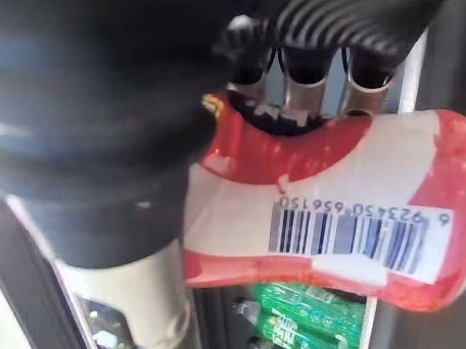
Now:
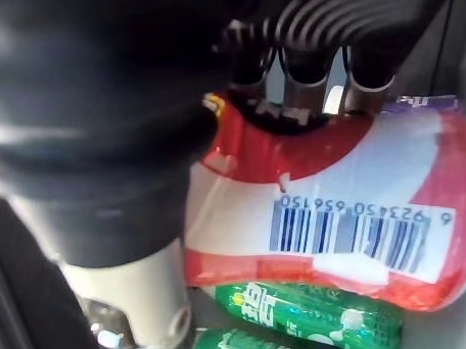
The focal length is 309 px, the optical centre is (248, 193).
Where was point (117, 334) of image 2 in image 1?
on the gripper
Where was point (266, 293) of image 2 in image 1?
hidden
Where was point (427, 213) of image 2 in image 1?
moved
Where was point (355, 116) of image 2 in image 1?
on the gripper
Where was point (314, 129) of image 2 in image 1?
on the gripper
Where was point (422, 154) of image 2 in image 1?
moved
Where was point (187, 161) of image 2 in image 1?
on the gripper
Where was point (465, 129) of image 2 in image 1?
on the gripper
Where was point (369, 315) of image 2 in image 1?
hidden
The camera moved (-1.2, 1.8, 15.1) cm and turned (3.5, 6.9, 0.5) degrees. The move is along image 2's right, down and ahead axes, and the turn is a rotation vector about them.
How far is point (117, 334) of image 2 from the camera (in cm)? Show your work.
Same point in image 1: it moves with the camera, so can't triangulate
Depth ~ 7.9 cm
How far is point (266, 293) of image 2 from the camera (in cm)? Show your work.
Same point in image 1: hidden, so can't triangulate
Depth ~ 27.4 cm
